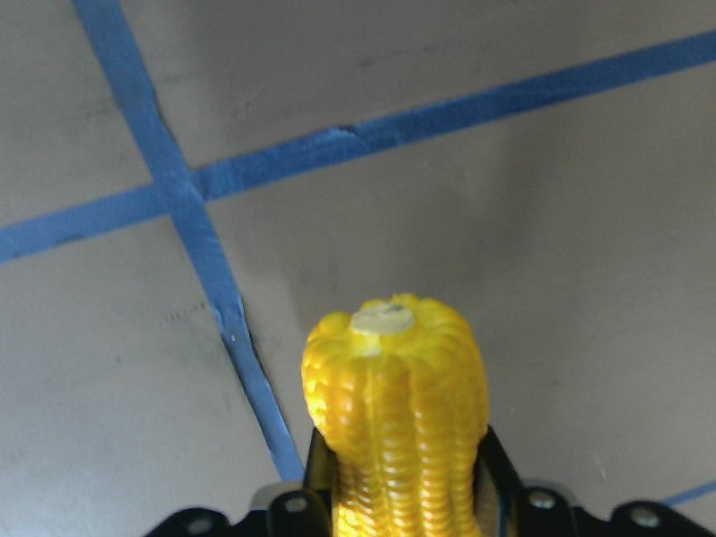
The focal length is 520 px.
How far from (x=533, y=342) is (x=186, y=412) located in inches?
5.24

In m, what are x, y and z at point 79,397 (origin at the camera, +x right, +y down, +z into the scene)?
(-0.094, 0.043, 0.172)

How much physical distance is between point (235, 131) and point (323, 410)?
0.079 m

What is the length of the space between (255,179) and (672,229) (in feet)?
0.501

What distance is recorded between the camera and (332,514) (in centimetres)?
12.3

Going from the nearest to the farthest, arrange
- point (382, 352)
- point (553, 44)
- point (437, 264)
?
1. point (382, 352)
2. point (553, 44)
3. point (437, 264)

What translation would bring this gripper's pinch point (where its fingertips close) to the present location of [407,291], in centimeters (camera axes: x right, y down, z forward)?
(0.4, -5.0, 2.0)

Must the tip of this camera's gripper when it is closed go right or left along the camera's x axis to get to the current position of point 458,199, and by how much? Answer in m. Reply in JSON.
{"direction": "right", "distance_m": 0.019}

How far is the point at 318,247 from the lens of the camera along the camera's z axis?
165 millimetres

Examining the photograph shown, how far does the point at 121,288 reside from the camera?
15.7cm

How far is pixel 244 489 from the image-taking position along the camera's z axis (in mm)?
208

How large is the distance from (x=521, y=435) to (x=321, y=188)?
0.147 meters

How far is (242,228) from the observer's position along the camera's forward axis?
157mm

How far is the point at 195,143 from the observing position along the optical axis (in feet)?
0.467

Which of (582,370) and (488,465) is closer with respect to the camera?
(488,465)

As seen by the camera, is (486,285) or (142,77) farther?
(486,285)

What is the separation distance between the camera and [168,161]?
14.3 cm

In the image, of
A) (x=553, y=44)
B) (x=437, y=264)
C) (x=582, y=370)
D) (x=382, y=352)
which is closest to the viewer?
(x=382, y=352)

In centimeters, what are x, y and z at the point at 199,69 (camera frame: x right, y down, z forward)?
(-4.2, -5.1, 13.4)

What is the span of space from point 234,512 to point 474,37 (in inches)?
7.79

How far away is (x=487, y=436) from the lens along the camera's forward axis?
0.144m

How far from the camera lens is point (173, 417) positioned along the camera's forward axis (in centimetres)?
18.4

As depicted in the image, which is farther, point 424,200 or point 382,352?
point 424,200

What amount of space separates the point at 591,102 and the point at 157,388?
17.0cm

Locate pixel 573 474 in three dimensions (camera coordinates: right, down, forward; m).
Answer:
(0.102, 0.100, 0.250)

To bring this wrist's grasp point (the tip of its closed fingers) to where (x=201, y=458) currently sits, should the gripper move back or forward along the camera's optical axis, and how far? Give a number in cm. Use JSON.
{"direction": "forward", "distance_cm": 3.5}

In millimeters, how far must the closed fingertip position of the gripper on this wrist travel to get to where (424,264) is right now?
62
